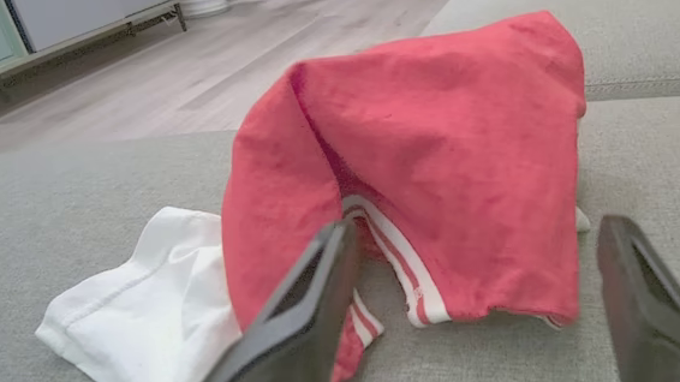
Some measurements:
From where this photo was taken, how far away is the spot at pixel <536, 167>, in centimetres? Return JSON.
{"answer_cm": 23.1}

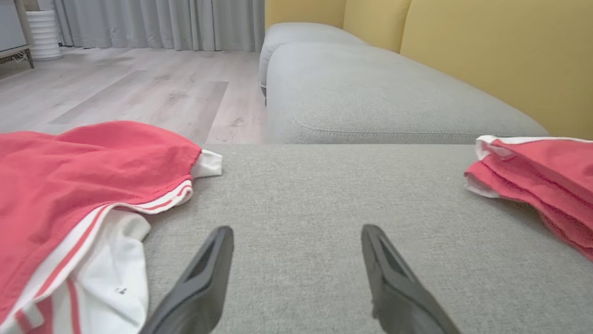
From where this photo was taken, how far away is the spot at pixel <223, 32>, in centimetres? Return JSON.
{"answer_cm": 346.5}

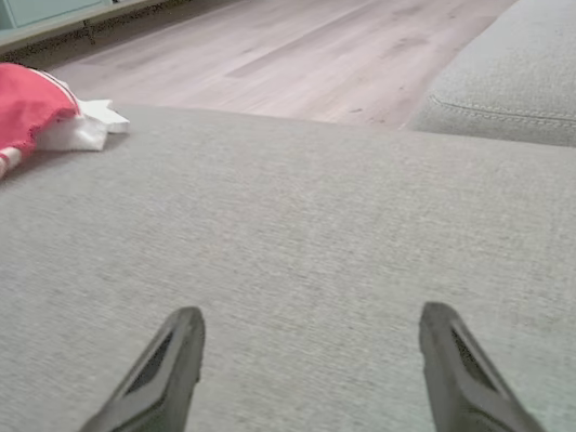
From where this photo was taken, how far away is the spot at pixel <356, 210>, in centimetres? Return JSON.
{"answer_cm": 24.2}

